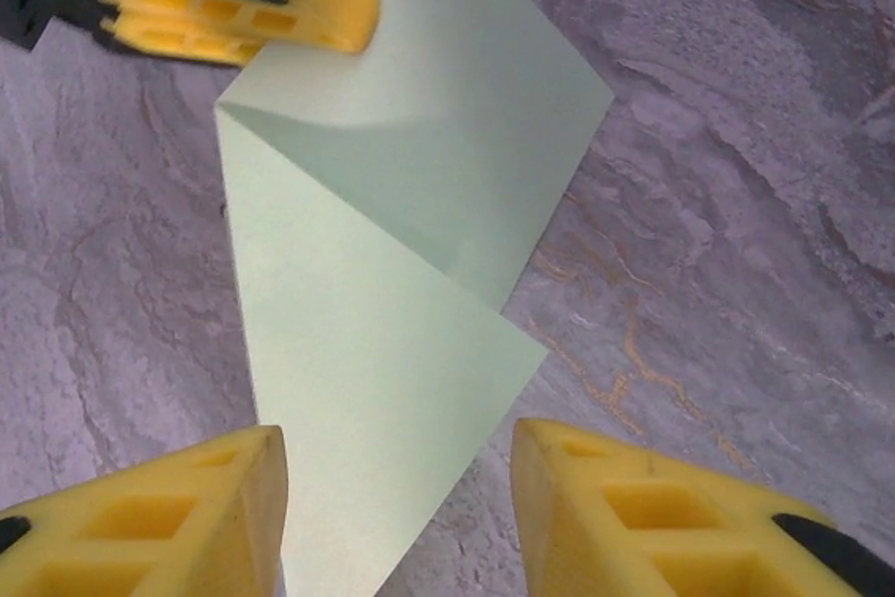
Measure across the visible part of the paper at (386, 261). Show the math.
Actual size ≈ 9.0 cm
Edges: (221, 143), (537, 368)
Size in the image = √((537 - 221)² + (368 - 143)²) = 388 px
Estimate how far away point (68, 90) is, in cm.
24.1
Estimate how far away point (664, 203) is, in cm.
19.6
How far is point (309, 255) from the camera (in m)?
0.142
